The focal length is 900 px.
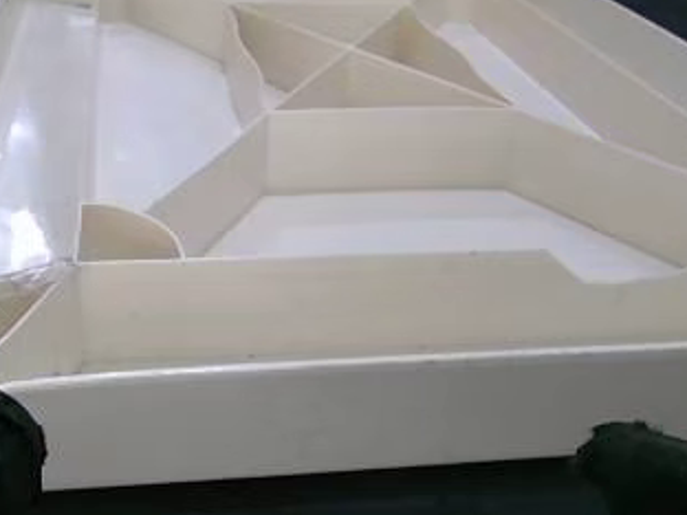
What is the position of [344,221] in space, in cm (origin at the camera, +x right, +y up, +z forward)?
(0.0, 1.2, 30.7)

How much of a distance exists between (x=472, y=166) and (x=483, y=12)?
0.237 m

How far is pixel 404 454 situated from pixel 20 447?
12.1cm

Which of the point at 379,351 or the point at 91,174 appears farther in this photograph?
the point at 91,174

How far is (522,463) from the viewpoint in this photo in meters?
0.207

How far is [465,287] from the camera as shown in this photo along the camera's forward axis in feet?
0.710

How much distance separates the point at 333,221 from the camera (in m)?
0.305

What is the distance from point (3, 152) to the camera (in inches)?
13.16

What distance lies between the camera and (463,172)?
33.9 centimetres

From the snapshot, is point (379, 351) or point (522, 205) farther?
point (522, 205)

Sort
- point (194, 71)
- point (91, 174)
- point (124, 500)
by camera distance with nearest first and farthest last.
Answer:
point (124, 500)
point (91, 174)
point (194, 71)

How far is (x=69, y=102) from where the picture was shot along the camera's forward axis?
1.249 feet

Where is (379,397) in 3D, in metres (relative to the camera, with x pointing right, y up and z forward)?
(0.008, -0.030, 0.191)

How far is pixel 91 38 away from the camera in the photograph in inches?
18.37

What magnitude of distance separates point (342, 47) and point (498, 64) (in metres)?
0.130

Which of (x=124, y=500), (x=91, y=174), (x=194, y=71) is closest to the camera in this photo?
(x=124, y=500)

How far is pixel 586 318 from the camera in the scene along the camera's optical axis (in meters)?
0.229

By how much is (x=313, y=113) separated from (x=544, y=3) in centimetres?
24.5

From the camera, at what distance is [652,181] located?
1.017ft

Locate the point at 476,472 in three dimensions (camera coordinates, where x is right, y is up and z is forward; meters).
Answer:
(0.030, -0.049, 0.204)

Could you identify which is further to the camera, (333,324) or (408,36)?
(408,36)

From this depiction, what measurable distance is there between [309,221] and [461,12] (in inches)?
11.68
